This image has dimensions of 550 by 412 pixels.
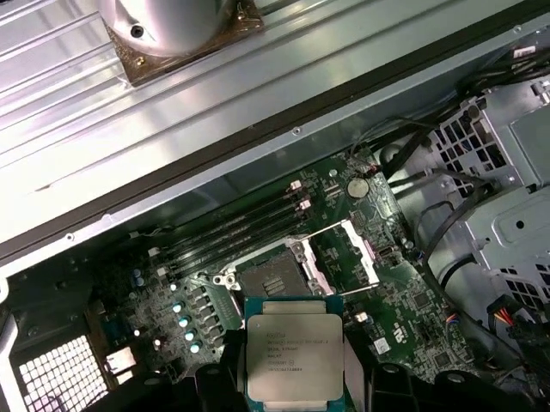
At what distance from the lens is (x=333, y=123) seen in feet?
0.620

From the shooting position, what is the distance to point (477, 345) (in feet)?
1.089

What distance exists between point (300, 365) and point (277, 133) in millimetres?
117

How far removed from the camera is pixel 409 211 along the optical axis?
34.5 centimetres

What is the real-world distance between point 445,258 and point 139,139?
0.345 meters

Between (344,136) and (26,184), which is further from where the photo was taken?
(26,184)

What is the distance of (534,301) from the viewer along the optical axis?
299 millimetres

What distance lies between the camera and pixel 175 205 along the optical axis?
0.878ft

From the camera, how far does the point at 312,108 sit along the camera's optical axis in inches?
7.40

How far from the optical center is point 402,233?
0.329 metres

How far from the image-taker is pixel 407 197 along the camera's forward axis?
346mm

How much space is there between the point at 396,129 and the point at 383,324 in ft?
0.642

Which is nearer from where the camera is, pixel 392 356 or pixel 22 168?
pixel 392 356

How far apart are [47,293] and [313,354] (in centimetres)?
19.4

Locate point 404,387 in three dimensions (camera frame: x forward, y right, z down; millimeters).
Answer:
(98, 38, 51)

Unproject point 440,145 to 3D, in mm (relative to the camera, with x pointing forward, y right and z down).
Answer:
(333, 163, -64)

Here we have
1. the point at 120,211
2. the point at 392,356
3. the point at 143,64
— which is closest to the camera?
the point at 120,211

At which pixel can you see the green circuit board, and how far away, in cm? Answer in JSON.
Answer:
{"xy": [412, 300], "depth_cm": 32.4}
